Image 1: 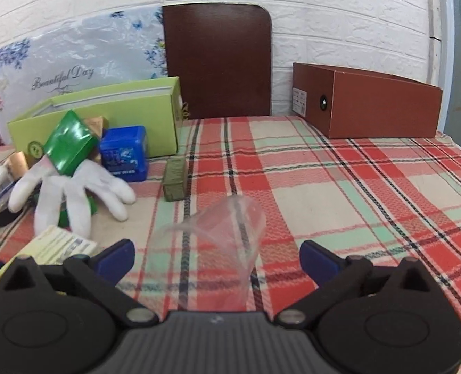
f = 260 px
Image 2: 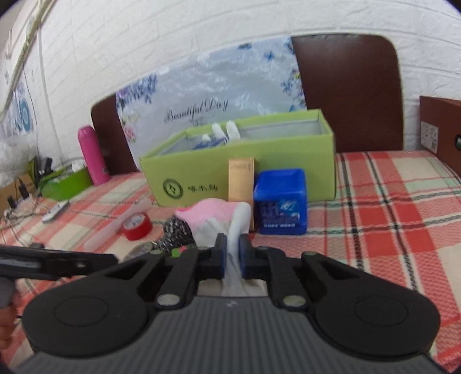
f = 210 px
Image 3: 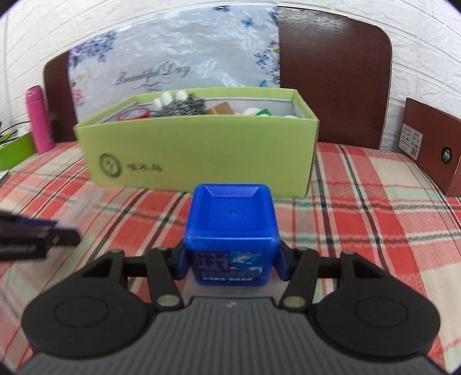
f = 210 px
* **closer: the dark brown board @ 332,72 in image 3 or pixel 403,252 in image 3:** Pixel 403,252 in image 3
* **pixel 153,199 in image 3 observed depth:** 9.0 inches
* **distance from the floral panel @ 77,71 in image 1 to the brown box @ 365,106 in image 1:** 22.1 inches
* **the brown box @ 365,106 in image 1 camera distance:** 14.5 inches
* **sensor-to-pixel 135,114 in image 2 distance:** 20.2 inches
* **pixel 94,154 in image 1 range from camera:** 11.4 inches
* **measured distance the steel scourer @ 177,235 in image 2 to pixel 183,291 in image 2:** 6.4 inches
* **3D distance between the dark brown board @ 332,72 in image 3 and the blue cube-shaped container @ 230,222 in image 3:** 12.9 inches
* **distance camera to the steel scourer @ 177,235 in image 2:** 8.6 inches
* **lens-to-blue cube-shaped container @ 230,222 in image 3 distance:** 4.5 inches
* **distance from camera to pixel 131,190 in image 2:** 17.7 inches
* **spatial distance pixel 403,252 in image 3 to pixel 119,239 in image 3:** 10.6 inches
